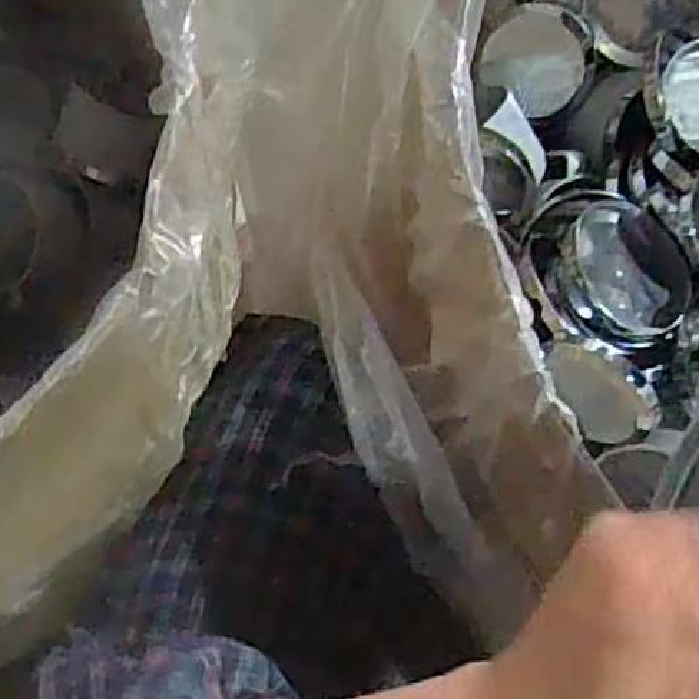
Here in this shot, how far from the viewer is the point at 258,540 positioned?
462 millimetres

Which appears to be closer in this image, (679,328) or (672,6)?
(679,328)

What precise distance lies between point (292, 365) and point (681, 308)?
0.240m

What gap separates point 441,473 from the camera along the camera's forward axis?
0.412m

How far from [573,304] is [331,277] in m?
0.171

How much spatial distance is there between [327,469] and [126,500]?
10.8 cm

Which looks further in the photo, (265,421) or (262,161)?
(262,161)

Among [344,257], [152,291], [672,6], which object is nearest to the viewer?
[152,291]

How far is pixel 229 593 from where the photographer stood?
1.489 ft

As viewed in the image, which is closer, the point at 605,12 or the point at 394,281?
the point at 394,281

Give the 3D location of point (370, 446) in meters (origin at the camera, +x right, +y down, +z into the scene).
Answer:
(0.010, 0.046, 0.425)

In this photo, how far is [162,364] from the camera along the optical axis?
414mm

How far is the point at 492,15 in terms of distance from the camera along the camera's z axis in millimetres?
601

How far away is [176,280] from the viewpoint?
1.294ft

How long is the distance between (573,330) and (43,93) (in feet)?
1.525

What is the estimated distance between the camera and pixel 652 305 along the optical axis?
539 millimetres

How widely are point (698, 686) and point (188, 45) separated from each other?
341 millimetres

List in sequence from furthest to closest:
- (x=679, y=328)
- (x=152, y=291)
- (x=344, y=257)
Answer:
1. (x=679, y=328)
2. (x=344, y=257)
3. (x=152, y=291)

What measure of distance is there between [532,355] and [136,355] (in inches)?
6.93

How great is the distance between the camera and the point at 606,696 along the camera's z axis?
0.230 metres

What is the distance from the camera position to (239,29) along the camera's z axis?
514mm

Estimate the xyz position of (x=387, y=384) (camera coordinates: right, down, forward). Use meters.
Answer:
(0.018, 0.017, 0.423)

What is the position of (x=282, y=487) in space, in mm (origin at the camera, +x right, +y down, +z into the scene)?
(-36, 74, 470)
